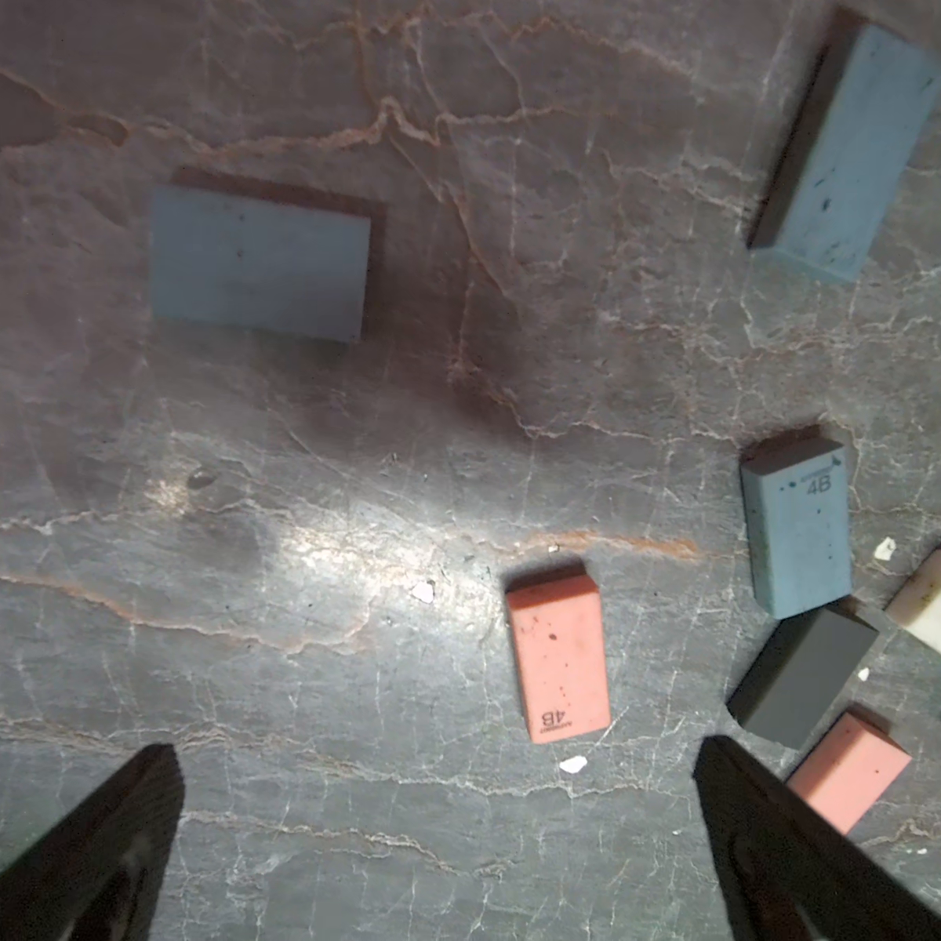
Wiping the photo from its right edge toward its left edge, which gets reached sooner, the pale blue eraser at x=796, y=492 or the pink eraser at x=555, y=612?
the pale blue eraser

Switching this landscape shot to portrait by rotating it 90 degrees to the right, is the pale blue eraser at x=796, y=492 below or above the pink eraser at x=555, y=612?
below

